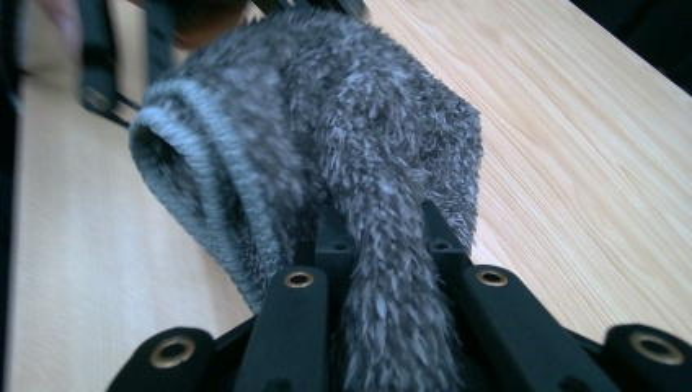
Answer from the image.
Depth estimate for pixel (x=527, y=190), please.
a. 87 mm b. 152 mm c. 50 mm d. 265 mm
d.
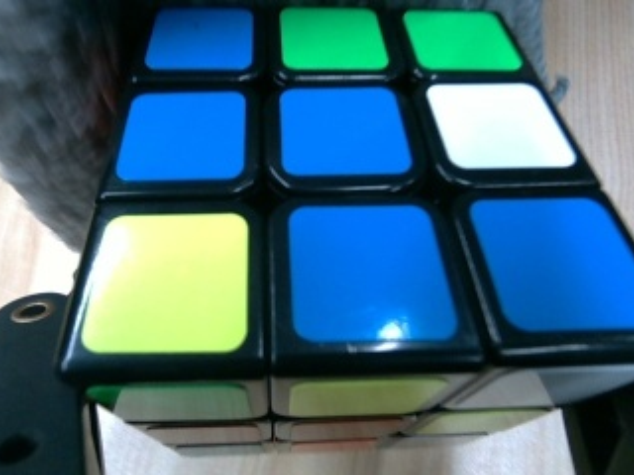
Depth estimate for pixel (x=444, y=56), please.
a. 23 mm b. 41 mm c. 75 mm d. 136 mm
c.
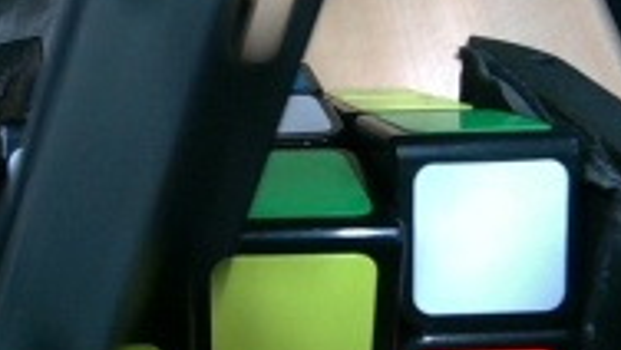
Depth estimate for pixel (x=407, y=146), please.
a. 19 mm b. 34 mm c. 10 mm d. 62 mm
d.
